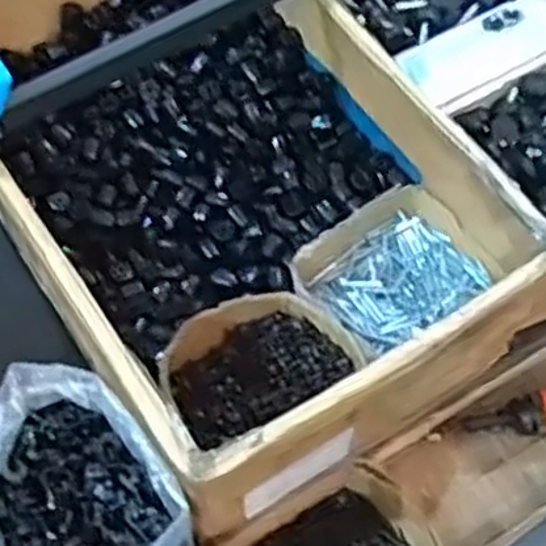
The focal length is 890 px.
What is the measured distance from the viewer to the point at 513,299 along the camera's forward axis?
69.0 centimetres

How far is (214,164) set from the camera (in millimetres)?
875

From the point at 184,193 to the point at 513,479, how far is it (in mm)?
413

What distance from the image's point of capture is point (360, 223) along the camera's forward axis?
81.5 cm

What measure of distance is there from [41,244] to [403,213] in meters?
0.35

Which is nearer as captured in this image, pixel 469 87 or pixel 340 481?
pixel 340 481

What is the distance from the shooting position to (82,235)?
0.85m

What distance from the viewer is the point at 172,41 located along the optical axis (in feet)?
2.92

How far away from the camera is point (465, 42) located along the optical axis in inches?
36.13

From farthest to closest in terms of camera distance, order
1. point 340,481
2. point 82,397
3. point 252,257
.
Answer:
1. point 252,257
2. point 340,481
3. point 82,397

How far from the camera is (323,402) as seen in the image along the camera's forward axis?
615 millimetres

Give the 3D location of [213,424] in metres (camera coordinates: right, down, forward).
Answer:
(-0.050, 0.127, 0.744)

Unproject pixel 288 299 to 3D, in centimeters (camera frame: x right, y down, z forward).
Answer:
(1.3, 2.3, 76.8)

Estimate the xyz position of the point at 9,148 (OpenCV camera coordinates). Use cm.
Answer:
(-25.3, -11.9, 85.1)

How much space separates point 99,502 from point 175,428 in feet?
0.24

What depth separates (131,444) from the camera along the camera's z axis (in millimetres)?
612

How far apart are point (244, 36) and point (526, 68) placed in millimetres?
278

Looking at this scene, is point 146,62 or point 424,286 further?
point 146,62

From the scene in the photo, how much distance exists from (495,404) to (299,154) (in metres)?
0.31

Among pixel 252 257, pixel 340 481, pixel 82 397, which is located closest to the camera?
pixel 82 397

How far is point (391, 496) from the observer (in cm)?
72.9

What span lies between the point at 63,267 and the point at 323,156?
1.004 ft

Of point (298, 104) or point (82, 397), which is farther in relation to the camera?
point (298, 104)
